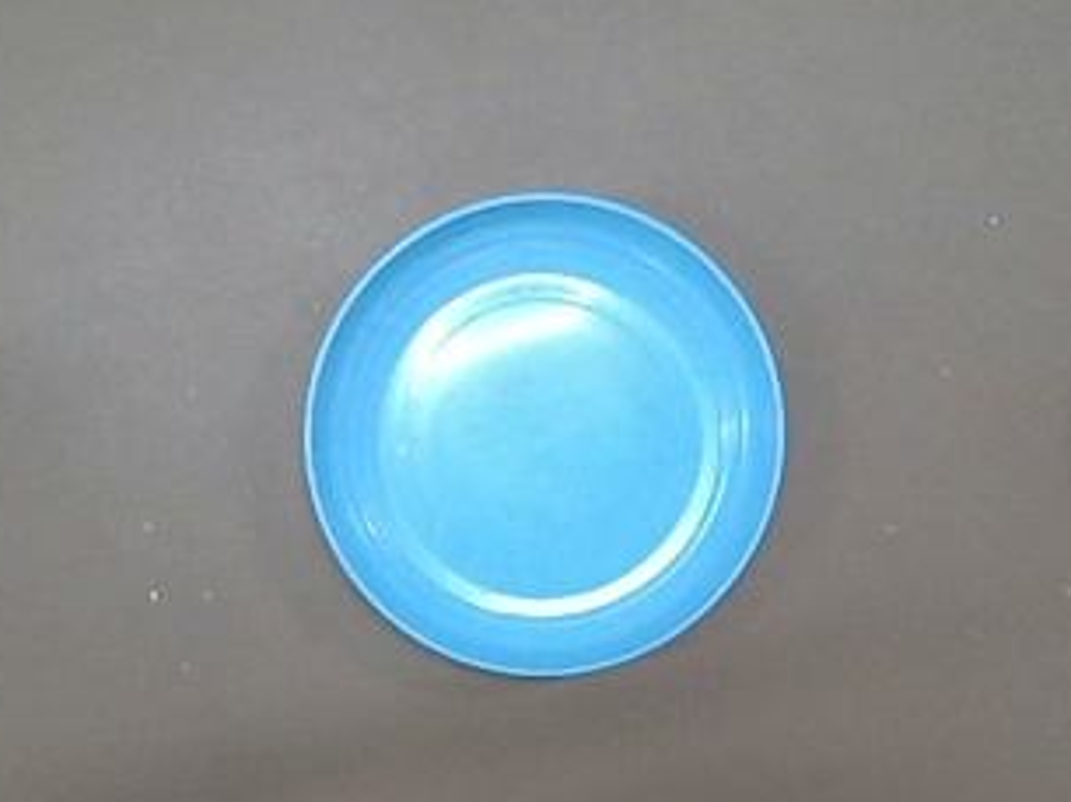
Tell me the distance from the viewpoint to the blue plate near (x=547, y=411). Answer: 0.573 meters
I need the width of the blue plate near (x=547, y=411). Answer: 0.196 meters
